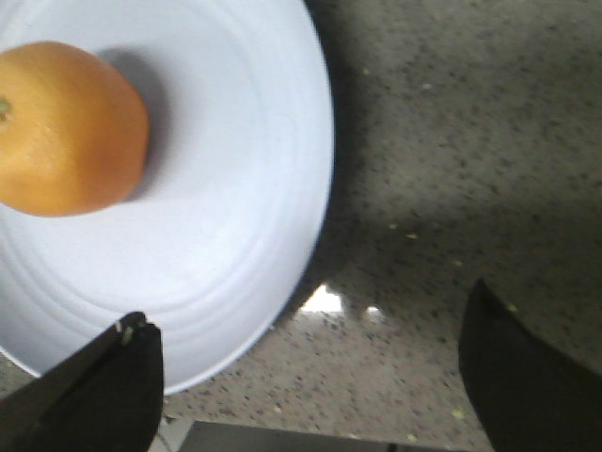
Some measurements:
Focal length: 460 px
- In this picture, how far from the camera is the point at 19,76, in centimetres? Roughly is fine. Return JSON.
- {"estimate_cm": 18}
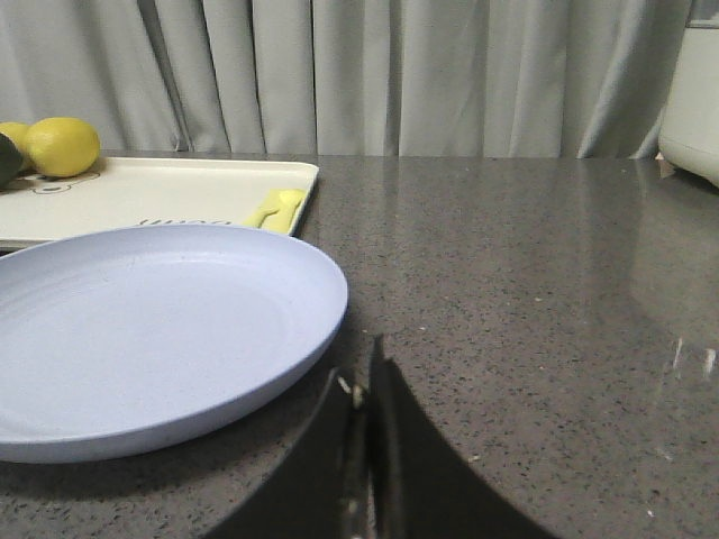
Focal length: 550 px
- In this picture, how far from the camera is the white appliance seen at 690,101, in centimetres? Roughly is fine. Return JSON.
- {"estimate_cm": 59}
